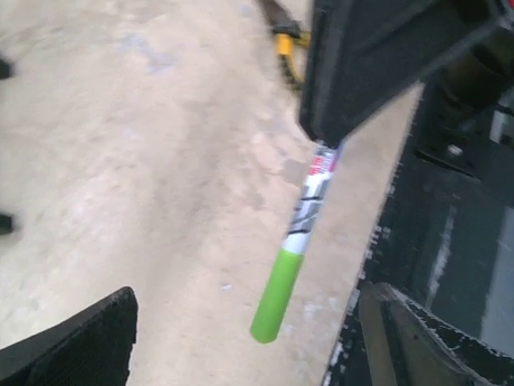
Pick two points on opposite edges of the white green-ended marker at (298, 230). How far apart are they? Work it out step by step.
Physical size ≈ 9.1 cm
Endpoints: (260, 341), (327, 147)
Apparent size = √((327 − 260)² + (341 − 147)²) = 205 px
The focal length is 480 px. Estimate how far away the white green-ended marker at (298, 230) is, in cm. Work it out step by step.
Depth = focal length × physical size ÷ apparent size = 480 × 9.1 ÷ 205 = 21.3 cm
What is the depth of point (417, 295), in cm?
40.2
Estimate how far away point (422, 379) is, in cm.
9.5
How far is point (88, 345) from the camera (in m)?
0.103
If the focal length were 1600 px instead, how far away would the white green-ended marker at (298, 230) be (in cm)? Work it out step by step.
Depth = focal length × physical size ÷ apparent size = 1600 × 9.1 ÷ 205 = 71.0 cm
